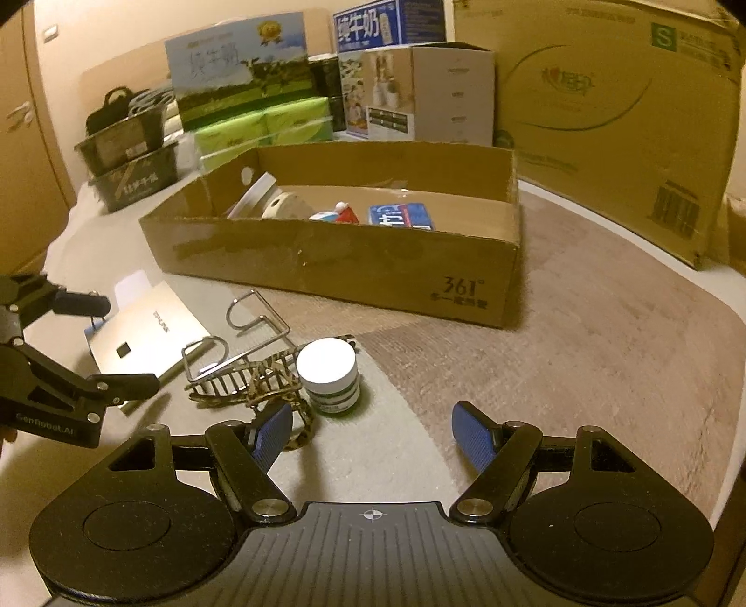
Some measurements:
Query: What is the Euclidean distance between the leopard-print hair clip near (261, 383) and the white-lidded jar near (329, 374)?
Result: 4.3 centimeters.
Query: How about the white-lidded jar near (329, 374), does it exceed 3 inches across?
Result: Nope.
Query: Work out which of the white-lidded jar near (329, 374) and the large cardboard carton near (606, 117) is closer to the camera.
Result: The white-lidded jar.
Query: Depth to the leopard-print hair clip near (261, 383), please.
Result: 18.4 centimeters.
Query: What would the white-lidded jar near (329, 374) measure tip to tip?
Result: 4.1 centimeters.
